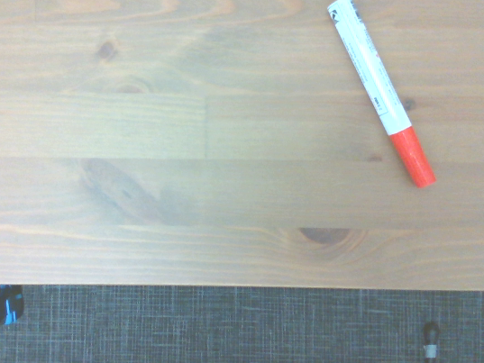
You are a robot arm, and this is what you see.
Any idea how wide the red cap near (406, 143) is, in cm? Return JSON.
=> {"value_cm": 1.3}
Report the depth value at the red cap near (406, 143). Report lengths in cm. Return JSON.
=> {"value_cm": 35.5}
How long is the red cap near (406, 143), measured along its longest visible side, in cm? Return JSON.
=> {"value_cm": 3.9}
